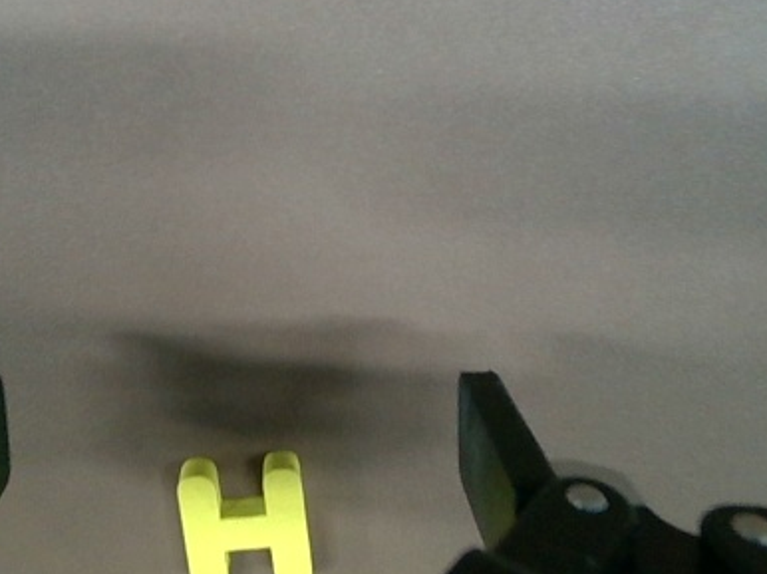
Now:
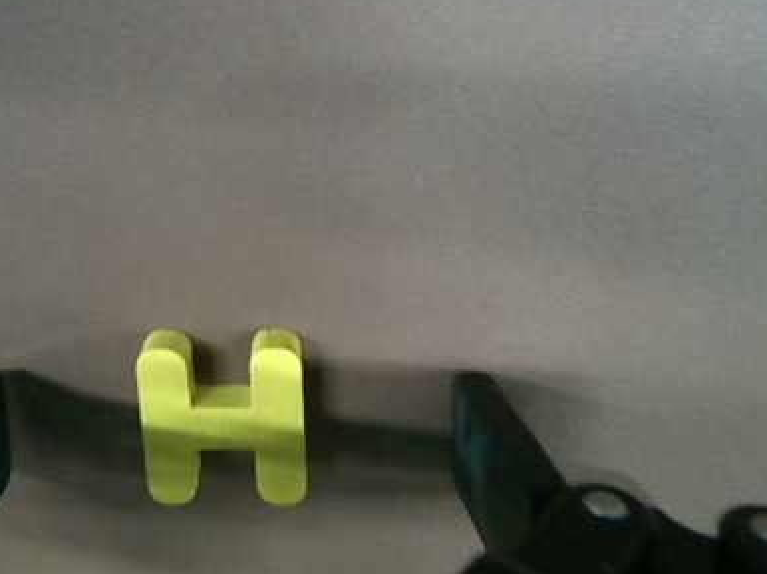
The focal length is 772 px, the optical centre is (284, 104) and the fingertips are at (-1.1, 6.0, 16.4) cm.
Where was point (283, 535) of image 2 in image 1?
out of view
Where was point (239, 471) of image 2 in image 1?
[260, 564]
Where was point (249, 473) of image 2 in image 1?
[268, 565]
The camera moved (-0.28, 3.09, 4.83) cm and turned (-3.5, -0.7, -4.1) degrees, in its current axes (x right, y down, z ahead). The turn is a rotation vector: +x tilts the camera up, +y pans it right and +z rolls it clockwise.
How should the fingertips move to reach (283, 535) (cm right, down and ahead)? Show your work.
Same point in image 1: out of view, so can't triangulate
Estimated depth: about 14.9 cm
Right of the camera = (x - centre x) * depth / focal length = (283 - 284) * 14.9 / 772 = 0.0 cm
Down from the camera = (y - centre y) * depth / focal length = (535 - 104) * 14.9 / 772 = 8.3 cm
Offset = (right, down, depth) - fingertips = (0.0, 8.3, 14.9) - (-1.1, 6.0, 16.4) = (1.1, 2.3, -1.5) cm
Would the fingertips close on that exact spot? no
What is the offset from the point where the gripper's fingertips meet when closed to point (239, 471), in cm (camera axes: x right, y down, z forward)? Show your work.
Same point in image 1: (260, 564)
Lens distortion: small, but there's too little parallax to triangulate reliably
Estimated depth: about 14.7 cm
Right of the camera = (x - centre x) * depth / focal length = (239 - 284) * 14.7 / 772 = -0.9 cm
Down from the camera = (y - centre y) * depth / focal length = (471 - 104) * 14.7 / 772 = 7.0 cm
Offset = (right, down, depth) - fingertips = (-0.9, 7.0, 14.7) - (-1.1, 6.0, 16.4) = (0.2, 1.0, -1.7) cm
Would the fingertips close on that exact spot? yes
